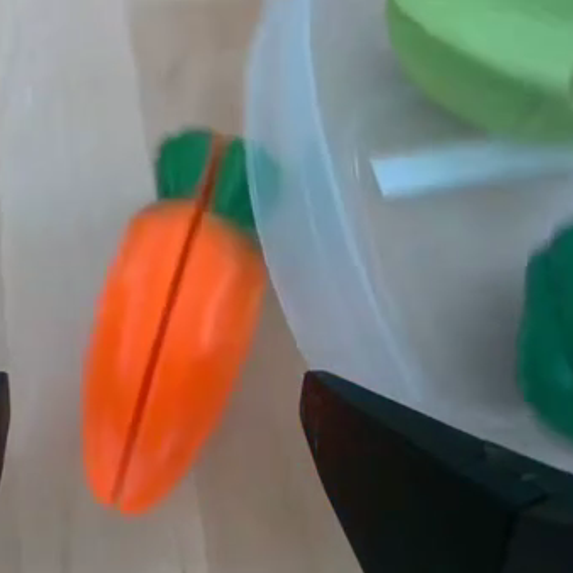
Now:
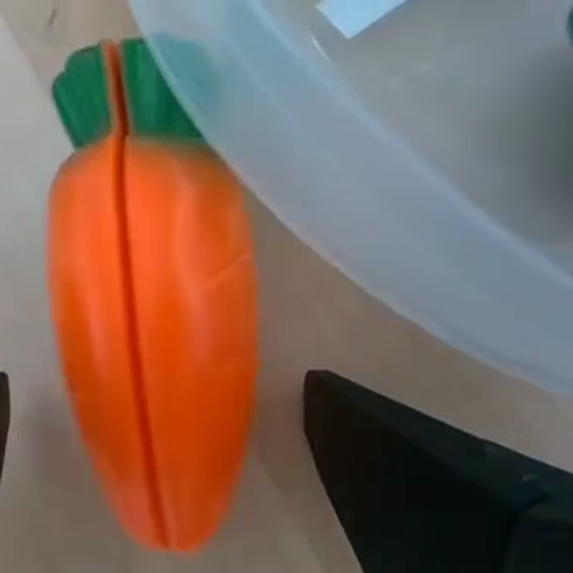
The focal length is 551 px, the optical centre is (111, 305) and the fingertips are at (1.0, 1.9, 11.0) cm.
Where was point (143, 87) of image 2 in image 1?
[229, 179]
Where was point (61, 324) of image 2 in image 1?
[100, 326]
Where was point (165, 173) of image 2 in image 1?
[221, 250]
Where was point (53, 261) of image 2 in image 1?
[112, 274]
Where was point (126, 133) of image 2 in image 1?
[204, 208]
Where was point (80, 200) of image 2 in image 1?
[151, 238]
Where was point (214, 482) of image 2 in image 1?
[169, 469]
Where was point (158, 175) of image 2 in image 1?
[216, 249]
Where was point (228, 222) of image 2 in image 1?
[250, 298]
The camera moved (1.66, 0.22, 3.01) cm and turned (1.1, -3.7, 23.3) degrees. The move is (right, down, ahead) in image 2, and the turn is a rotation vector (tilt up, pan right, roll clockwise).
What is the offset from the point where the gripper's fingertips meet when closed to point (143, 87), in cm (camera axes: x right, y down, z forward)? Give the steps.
In image 1: (229, 179)
Lens distortion: small
Corrected for the turn = (229, 179) rotated by (-1.1, 3.7, -23.3) degrees = (207, 145)
Parallax in x = 207 − 143 = 64 px
Pixels from centre = 207 − 111 = 96 px
Depth = (focal length × move right − pixels from centre × move ahead) ÷ parallax = (551 × 1.66 − 96 × 3.01) ÷ 64 = (914.66 − 288.96) ÷ 64 = 625.7 ÷ 64 = 9.8 cm
Right of the camera = (x − centre x) × depth ÷ focal length = (143 − 111) × 9.8 ÷ 551 = 0.6 cm
Down from the camera = (y − centre y) × depth ÷ focal length = (87 − 305) × 9.8 ÷ 551 = -3.9 cm
From the fingertips = (right, down, depth) − fingertips = (0.6, -3.9, 9.8) − (1.0, 1.9, 11.0) = (-0.4, -5.8, -1.2) cm
Between the fingers? no
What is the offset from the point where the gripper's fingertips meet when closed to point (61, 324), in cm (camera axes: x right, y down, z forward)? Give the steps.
In image 1: (100, 326)
Lens distortion: small
Corrected for the turn = (100, 326) rotated by (-1.1, 3.7, -23.3) degrees = (146, 332)
Parallax in x = 146 − 61 = 85 px
Pixels from centre = 146 − 111 = 35 px
Depth = (focal length × move right − pixels from centre × move ahead) ÷ parallax = (551 × 1.66 − 35 × 3.01) ÷ 85 = (914.66 − 105.35) ÷ 85 = 809.31 ÷ 85 = 9.5 cm
Right of the camera = (x − centre x) × depth ÷ focal length = (61 − 111) × 9.5 ÷ 551 = -0.9 cm
Down from the camera = (y − centre y) × depth ÷ focal length = (324 − 305) × 9.5 ÷ 551 = 0.3 cm
From the fingertips = (right, down, depth) − fingertips = (-0.9, 0.3, 9.5) − (1.0, 1.9, 11.0) = (-1.9, -1.6, -1.5) cm
Between the fingers? no
